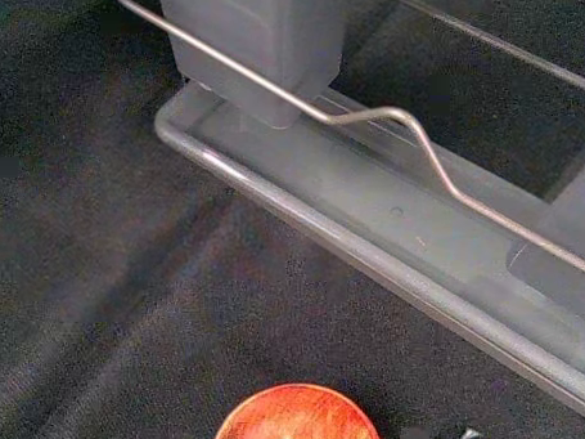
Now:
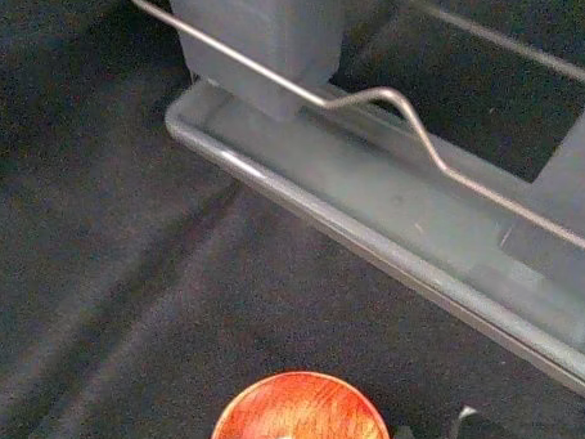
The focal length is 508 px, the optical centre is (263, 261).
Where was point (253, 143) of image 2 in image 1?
[248, 149]
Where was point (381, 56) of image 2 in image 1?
[380, 56]
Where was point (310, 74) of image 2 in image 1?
[309, 81]
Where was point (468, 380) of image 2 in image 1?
[468, 397]
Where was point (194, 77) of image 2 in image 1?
[185, 80]
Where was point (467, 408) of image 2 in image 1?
[469, 430]
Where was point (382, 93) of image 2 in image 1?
[390, 112]
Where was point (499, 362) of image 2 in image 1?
[502, 382]
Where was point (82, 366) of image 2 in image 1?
[69, 386]
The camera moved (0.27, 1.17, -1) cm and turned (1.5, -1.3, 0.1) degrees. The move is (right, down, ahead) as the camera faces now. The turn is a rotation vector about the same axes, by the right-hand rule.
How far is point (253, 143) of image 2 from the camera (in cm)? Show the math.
Match in image 1: (248, 149)
Lens distortion: small
Corrected for the turn = (248, 149) rotated by (-1.5, 1.3, -0.1) degrees = (259, 163)
Disparity in y = 163 - 143 = 20 px
Pixels from centre = 163 - 261 = -98 px
Depth = (focal length * move down - pixels from centre * move ahead) / disparity = (508 * 1.17 - (-98) * (-1)) / 20 = (594.36 - 98) / 20 = 496.36 / 20 = 24.8 cm
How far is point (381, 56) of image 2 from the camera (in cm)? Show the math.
Match in image 1: (380, 56)
Lens distortion: small
Corrected for the turn = (380, 56) rotated by (-1.5, 1.3, -0.1) degrees = (391, 70)
Disparity in y = 70 - 56 = 14 px
Pixels from centre = 70 - 261 = -191 px
Depth = (focal length * move down - pixels from centre * move ahead) / disparity = (508 * 1.17 - (-191) * (-1)) / 14 = (594.36 - 191) / 14 = 403.36 / 14 = 28.8 cm
